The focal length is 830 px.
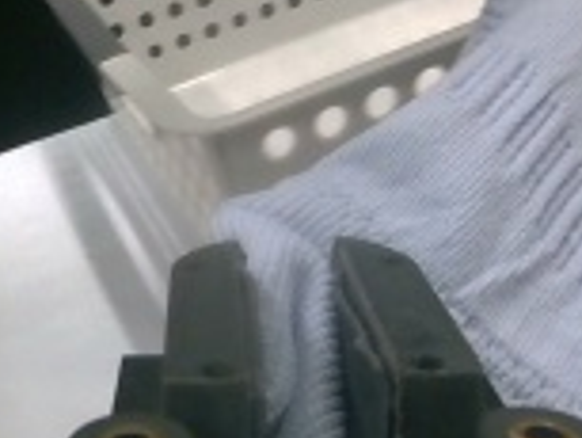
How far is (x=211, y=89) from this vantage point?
0.409 m

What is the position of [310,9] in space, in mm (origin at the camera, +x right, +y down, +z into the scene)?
(8, -104, 422)

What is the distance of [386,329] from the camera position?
0.275ft

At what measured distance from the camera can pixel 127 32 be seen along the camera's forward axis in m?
0.393

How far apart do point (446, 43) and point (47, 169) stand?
0.710 ft

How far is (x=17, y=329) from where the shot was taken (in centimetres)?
28.5

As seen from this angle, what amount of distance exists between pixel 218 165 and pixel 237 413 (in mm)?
141

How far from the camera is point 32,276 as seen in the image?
0.310m

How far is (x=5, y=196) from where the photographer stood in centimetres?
36.2

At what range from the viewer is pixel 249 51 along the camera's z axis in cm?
42.1

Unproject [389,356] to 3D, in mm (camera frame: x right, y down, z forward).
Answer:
(9, 13, 79)

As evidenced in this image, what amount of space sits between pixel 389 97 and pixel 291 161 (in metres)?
0.031

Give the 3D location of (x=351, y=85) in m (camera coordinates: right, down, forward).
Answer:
(0.015, -0.034, 0.217)

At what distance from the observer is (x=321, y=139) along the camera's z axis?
0.223 metres

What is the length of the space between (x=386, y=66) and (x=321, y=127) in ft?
0.074

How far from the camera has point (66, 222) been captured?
1.101 feet

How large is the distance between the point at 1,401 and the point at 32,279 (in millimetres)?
62
